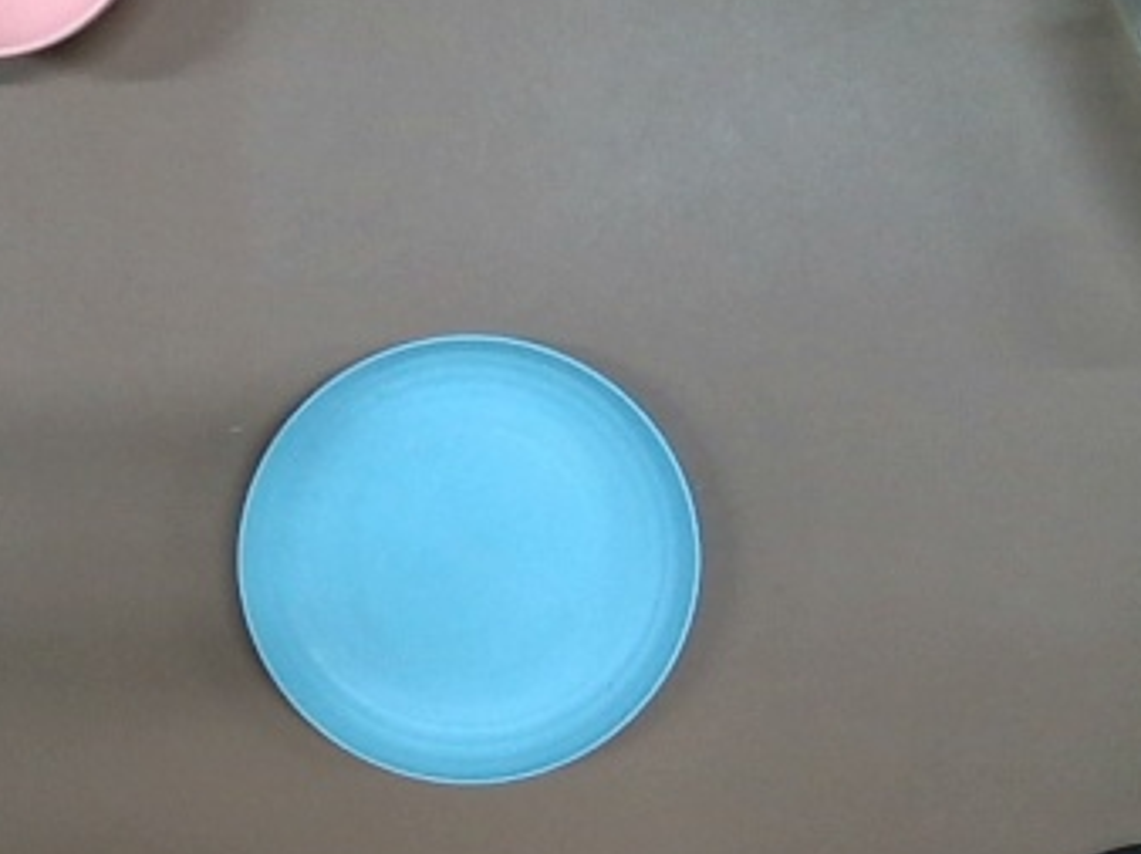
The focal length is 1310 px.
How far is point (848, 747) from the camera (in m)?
0.59
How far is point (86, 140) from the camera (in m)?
0.55
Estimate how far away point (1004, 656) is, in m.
0.58
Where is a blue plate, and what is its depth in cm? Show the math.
Location: (470, 538)
Endpoints: (241, 560), (697, 560)
Apparent span = 697 − 241 = 456 px
Real span ≈ 19.9 cm
Depth = focal length × real span ÷ apparent span = 1310 × 19.9 ÷ 456 = 57.2 cm
